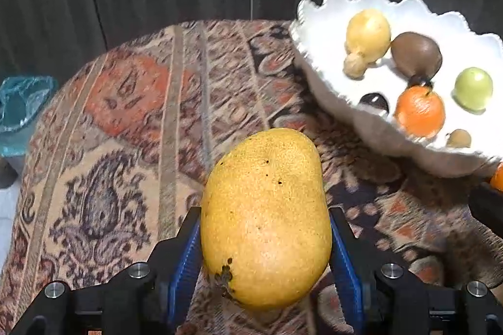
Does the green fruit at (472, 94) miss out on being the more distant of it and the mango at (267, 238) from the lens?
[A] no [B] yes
A
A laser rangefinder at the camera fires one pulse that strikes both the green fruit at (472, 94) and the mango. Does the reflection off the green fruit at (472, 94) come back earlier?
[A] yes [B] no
B
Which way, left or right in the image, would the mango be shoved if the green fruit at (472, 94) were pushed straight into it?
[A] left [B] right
A
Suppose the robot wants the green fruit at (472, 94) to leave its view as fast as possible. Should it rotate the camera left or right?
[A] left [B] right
A
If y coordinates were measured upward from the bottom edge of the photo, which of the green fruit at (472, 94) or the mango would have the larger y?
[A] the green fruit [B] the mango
A
